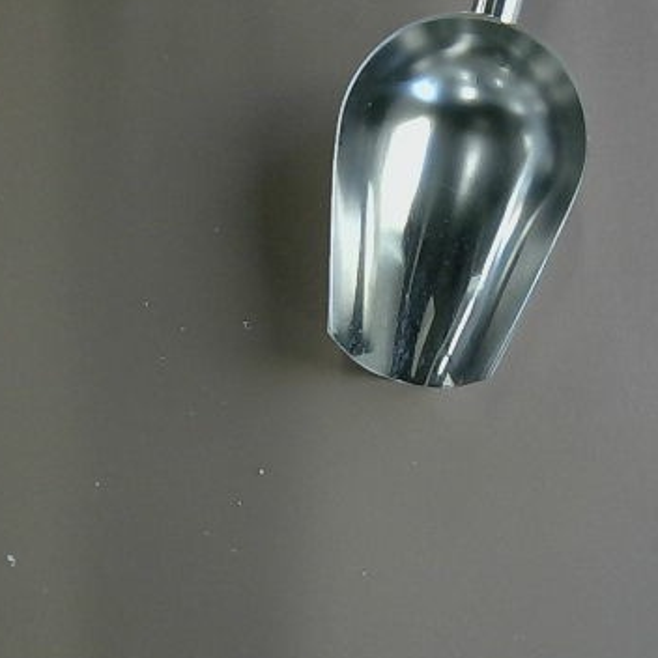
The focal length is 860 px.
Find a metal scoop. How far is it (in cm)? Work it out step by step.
Pixel: (453, 202)
Endpoints: (337, 128), (585, 148)
Span in pixels = √((585 − 337)² + (148 − 128)²) = 249 px
Real span ≈ 9.5 cm
Depth = focal length × real span ÷ span in pixels = 860 × 9.5 ÷ 249 = 32.8 cm
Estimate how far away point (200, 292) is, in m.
0.367
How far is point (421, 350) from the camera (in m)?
0.350
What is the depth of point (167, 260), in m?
0.367
